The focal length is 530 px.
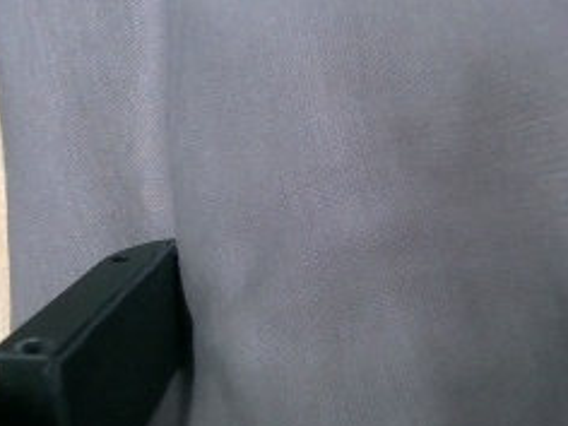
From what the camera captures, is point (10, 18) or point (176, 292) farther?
point (10, 18)

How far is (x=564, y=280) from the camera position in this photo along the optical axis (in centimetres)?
8.5

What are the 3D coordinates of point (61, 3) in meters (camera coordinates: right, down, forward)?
(-0.045, -0.043, 0.114)

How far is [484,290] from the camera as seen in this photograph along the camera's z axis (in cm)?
8.5

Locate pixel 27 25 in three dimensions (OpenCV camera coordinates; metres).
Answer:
(-0.051, -0.038, 0.113)

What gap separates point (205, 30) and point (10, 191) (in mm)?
52

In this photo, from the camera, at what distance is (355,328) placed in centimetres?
8.3

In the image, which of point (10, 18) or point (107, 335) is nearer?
point (107, 335)

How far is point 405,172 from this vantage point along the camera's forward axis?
90 millimetres

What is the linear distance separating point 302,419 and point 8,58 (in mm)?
90

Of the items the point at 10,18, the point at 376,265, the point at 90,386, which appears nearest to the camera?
the point at 90,386

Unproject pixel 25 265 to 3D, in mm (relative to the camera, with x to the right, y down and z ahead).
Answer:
(-48, 10, 104)

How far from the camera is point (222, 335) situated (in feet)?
0.29

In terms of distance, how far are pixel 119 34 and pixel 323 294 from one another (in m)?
0.07

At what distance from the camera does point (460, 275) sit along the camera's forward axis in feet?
0.28

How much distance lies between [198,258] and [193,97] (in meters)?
0.03

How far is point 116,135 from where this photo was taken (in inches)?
4.05

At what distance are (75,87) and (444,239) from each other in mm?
75

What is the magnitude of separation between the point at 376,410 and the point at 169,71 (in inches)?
2.84

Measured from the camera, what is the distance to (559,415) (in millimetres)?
80

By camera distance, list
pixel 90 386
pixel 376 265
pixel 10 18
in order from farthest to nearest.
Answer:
pixel 10 18 > pixel 376 265 > pixel 90 386

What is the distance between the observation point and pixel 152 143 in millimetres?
102

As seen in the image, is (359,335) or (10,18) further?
(10,18)
